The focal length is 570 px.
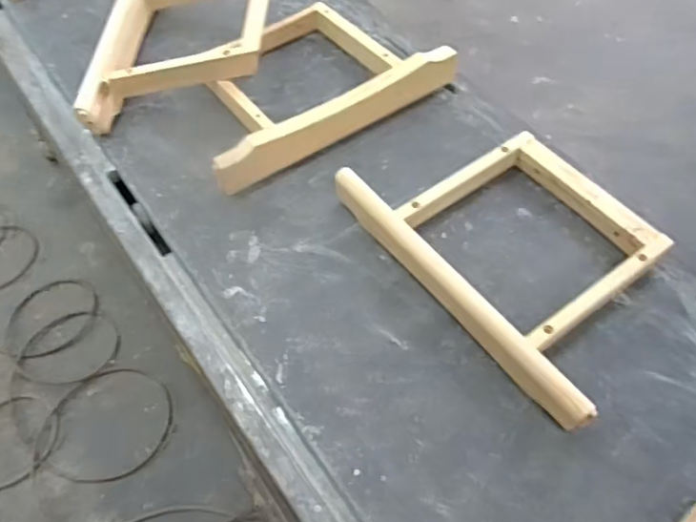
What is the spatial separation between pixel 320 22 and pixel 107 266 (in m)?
0.959

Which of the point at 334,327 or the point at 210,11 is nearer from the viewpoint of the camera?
the point at 334,327

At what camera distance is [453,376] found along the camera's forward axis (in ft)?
2.570

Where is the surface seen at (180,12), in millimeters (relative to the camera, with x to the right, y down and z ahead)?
(-337, -497, 1164)

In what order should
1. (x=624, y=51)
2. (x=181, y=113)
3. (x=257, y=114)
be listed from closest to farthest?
(x=257, y=114), (x=181, y=113), (x=624, y=51)

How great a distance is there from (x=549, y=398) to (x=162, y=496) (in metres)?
1.063

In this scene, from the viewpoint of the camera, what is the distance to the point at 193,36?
1.135 meters

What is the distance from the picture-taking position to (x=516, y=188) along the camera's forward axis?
970 mm

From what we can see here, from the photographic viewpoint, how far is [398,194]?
971mm

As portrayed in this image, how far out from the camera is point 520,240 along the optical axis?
0.906m

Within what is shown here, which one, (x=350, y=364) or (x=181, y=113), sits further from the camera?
(x=181, y=113)

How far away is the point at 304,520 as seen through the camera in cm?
69.2

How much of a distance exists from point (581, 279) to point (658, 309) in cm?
12.3

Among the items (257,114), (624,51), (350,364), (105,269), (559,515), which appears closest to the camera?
(559,515)

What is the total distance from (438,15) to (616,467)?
6.511 ft

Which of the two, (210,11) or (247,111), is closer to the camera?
(247,111)

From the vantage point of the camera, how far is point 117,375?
1.549 metres

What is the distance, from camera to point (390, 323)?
83.1 centimetres

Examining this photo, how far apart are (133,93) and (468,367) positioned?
30.55 inches

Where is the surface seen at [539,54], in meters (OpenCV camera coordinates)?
(0.723, -0.779, 2.260)

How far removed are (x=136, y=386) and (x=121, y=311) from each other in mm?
226

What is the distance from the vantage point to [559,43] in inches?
90.45

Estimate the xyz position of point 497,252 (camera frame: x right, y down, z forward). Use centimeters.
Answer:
(22.8, -1.2, 89.3)
